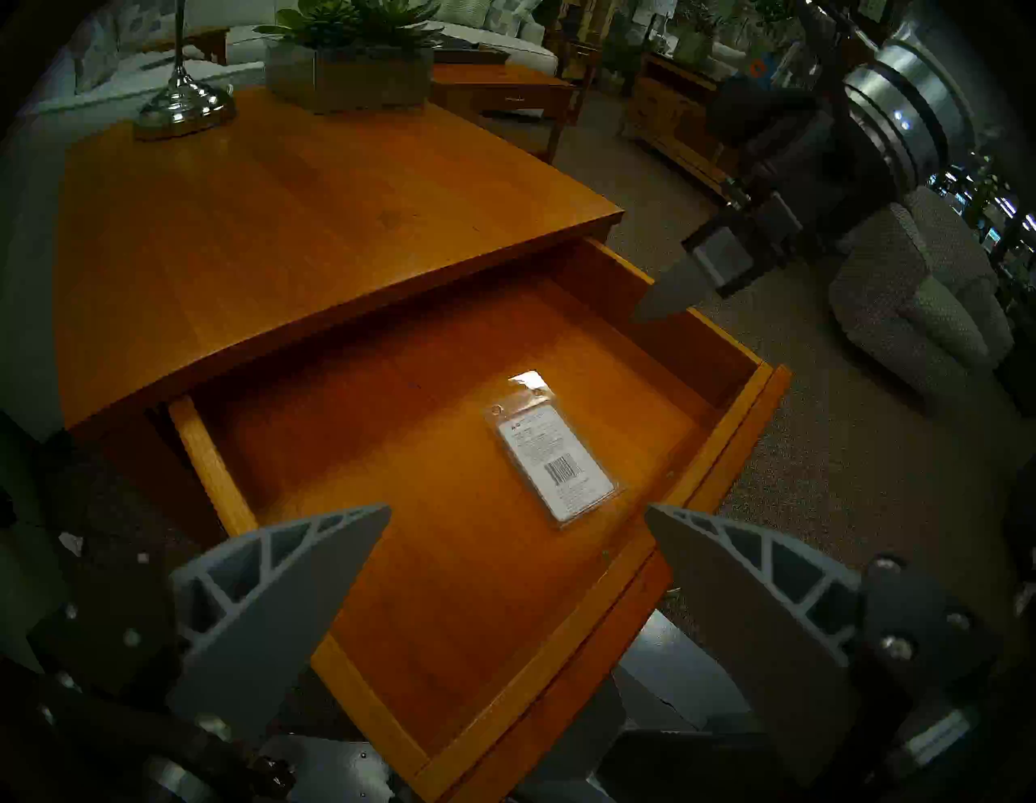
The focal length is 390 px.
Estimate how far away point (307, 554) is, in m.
0.074
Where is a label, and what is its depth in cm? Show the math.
Pixel: (570, 481)
Opposite edges: (525, 412), (588, 507)
Size in pixels = sqrt((588 - 525)^2 + (507 - 412)^2) = 114 px
True size: about 9.8 cm
Depth = focal length * true size / size in pixels = 390 * 9.8 / 114 = 33.5 cm
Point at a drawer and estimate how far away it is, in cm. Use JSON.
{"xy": [472, 600], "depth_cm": 26.0}
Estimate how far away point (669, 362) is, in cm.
45.5
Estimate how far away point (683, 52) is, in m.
2.353
